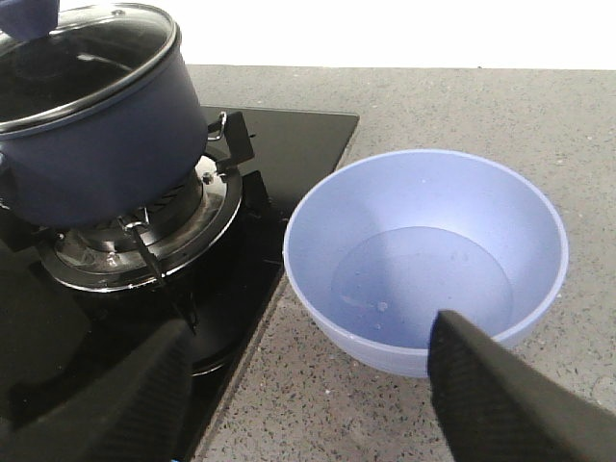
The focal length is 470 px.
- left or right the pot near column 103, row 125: left
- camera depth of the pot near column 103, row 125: 28 cm
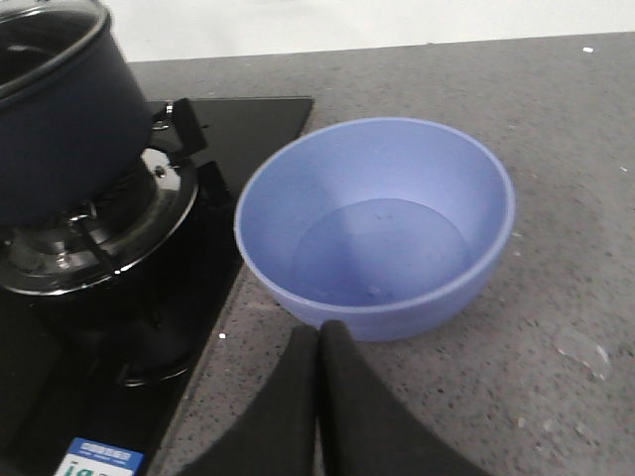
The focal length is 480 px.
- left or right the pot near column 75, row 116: left
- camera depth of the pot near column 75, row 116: 29 cm
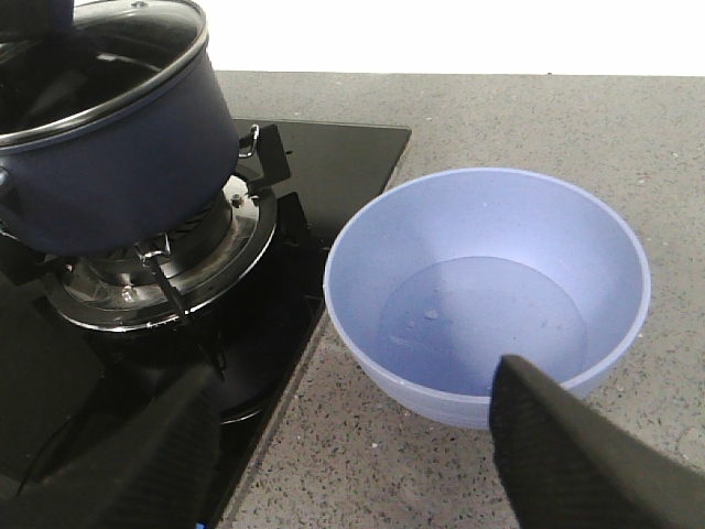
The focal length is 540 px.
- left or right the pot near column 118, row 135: left
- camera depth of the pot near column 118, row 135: 27 cm
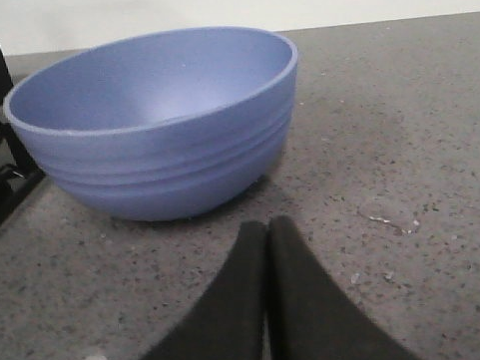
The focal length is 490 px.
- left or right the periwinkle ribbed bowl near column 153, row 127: left
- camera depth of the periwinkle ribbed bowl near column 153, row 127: 19 cm
